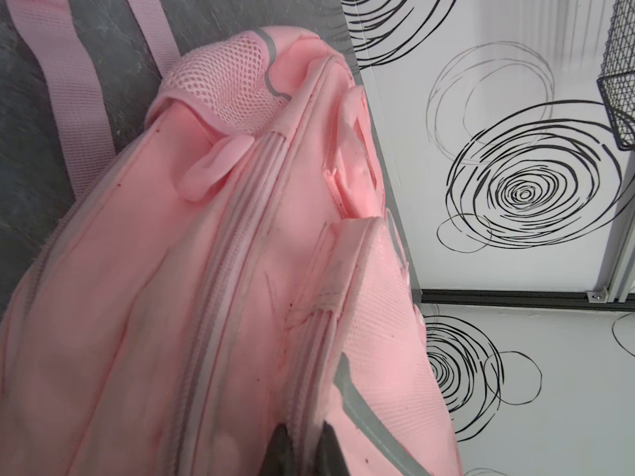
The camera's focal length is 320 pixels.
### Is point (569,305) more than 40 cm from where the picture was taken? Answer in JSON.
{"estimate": true}

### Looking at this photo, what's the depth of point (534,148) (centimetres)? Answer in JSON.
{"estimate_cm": 59.3}

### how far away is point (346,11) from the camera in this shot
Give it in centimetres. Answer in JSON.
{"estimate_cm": 52.0}

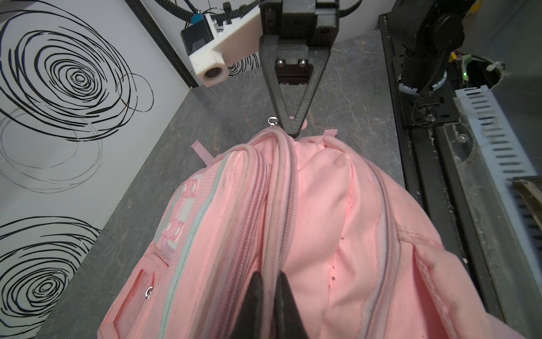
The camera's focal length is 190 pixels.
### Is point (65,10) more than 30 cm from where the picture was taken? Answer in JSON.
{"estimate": true}

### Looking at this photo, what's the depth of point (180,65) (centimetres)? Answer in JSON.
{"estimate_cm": 79.0}

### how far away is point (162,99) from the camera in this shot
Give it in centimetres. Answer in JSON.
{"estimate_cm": 73.7}

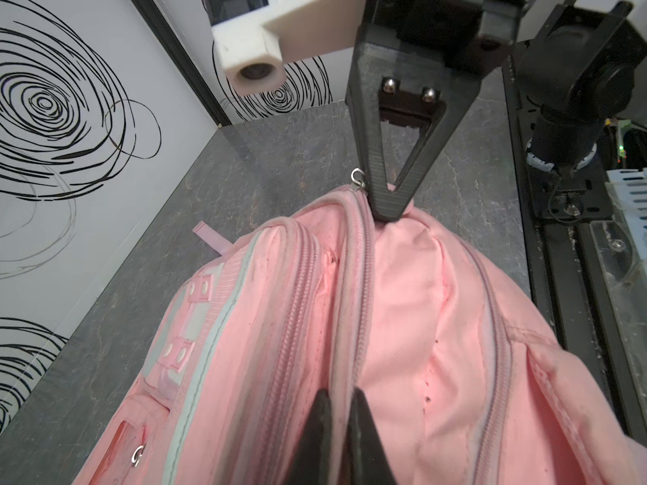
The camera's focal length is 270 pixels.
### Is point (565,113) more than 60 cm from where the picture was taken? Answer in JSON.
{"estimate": false}

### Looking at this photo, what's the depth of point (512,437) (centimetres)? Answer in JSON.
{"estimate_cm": 10.7}

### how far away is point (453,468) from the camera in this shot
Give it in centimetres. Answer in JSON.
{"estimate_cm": 9.2}

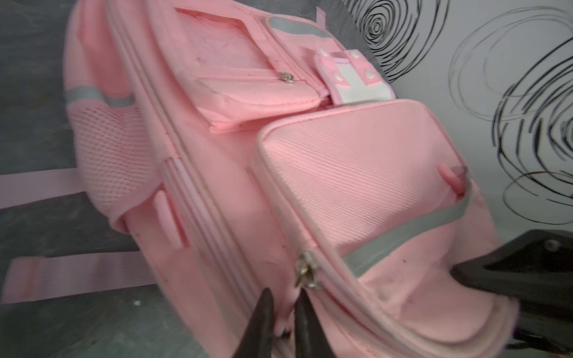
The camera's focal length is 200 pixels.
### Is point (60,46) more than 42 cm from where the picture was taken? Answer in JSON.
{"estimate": false}

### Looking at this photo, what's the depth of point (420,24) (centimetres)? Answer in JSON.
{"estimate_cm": 50.0}

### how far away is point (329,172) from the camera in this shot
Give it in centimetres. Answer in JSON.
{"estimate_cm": 12.4}

